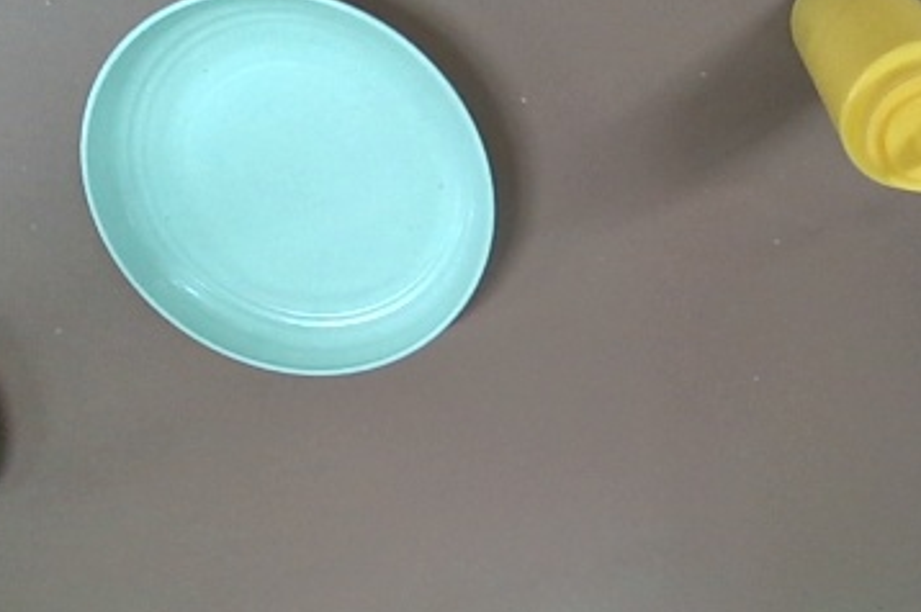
[request] Relative to the yellow squeeze bottle at pixel <914, 99>, is steering to the left a move toward or away from it?
[reply] away from
[request] For someone facing the lens head-on, which arm, left or right, would have to reach across their body to touch the mint-green plate at pixel <289, 183>?
[reply] left
[request] If this photo were mirrored side-to-side, on which side of centre would the yellow squeeze bottle at pixel <914, 99> be: right or left?
[reply] left
